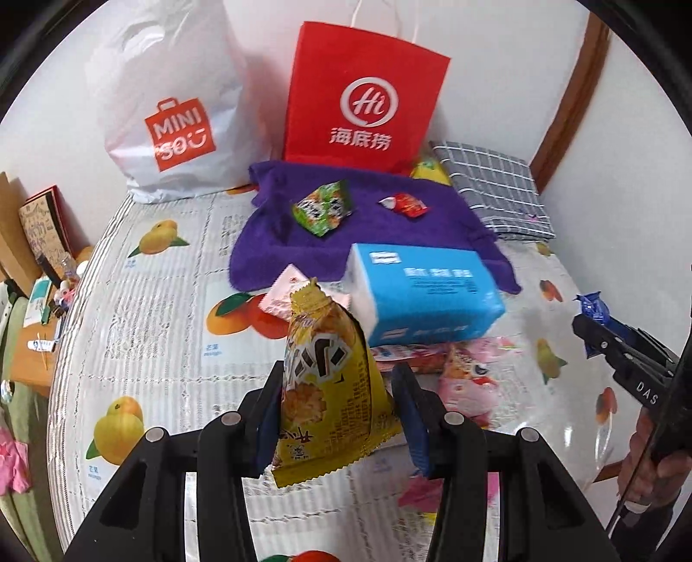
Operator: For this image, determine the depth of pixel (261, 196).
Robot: Maybe 31.2 centimetres.
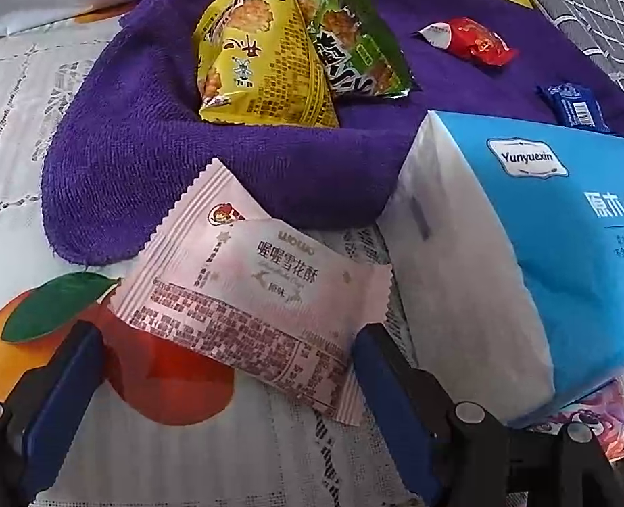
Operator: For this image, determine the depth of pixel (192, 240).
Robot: Maybe 11.4 centimetres.
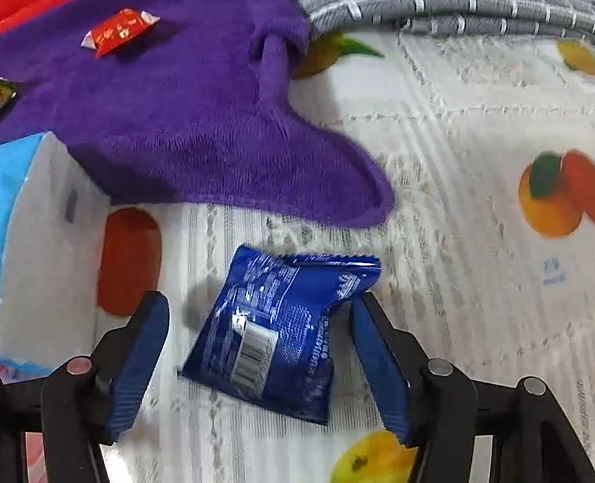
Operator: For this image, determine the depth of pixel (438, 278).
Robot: Maybe 12.8 centimetres.
